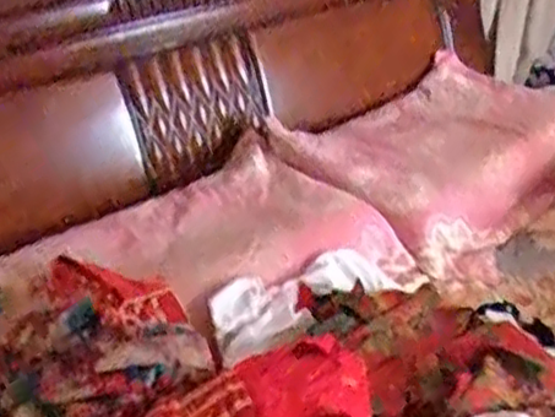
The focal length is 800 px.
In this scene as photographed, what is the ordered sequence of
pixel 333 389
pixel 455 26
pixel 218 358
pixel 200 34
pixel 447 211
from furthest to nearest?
pixel 455 26 > pixel 200 34 > pixel 447 211 > pixel 218 358 > pixel 333 389

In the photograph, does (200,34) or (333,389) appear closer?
(333,389)

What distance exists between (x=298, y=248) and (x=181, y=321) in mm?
253

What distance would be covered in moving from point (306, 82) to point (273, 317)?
0.652 meters

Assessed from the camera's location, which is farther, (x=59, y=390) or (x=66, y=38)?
(x=66, y=38)

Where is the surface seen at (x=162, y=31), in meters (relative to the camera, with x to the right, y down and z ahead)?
(-0.202, -0.310, 1.392)

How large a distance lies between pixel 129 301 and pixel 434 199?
534 millimetres

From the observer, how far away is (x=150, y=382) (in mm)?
910

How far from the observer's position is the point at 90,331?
3.168ft

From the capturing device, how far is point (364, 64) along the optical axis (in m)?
1.620

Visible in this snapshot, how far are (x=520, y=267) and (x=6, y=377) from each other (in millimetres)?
775

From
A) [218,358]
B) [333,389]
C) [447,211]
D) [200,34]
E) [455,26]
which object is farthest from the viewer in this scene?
[455,26]

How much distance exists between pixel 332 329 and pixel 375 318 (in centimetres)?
7.5

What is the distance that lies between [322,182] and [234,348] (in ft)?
1.288

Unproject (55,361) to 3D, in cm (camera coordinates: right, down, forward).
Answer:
(-27.0, 18.6, 96.4)

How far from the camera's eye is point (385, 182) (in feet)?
4.289

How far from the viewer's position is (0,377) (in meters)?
1.017

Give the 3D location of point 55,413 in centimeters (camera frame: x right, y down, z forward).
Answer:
(-25.2, 23.3, 89.9)

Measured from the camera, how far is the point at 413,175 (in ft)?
4.338

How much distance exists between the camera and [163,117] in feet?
4.544

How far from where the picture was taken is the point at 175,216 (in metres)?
1.257

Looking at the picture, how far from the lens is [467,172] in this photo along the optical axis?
1328 millimetres

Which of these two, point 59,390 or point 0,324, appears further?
point 0,324
